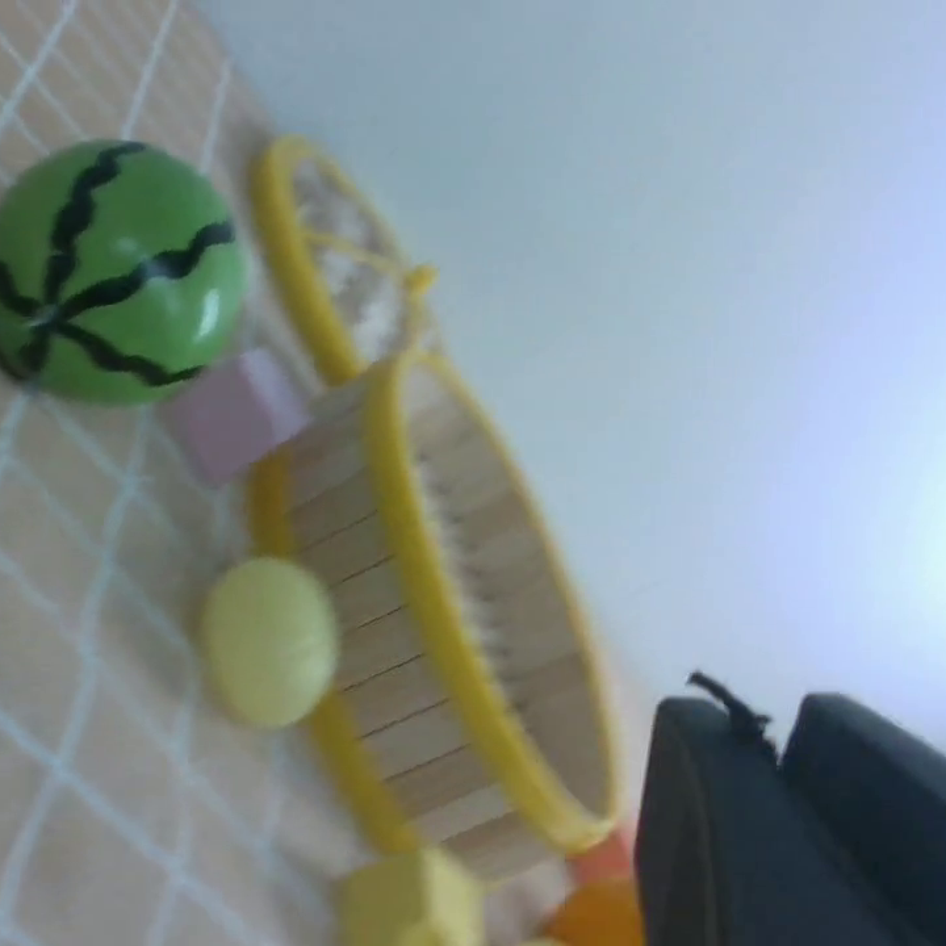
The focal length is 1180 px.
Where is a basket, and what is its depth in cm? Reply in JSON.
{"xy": [459, 724], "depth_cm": 41.2}
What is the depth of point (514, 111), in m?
0.74
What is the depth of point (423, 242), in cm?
80.0
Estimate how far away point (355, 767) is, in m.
0.42
